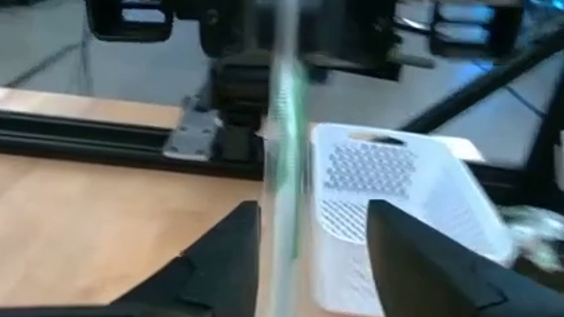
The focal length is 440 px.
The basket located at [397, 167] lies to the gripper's right.
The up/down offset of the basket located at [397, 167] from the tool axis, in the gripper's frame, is 13.7 cm down.
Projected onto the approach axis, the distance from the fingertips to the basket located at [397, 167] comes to 34.1 cm.
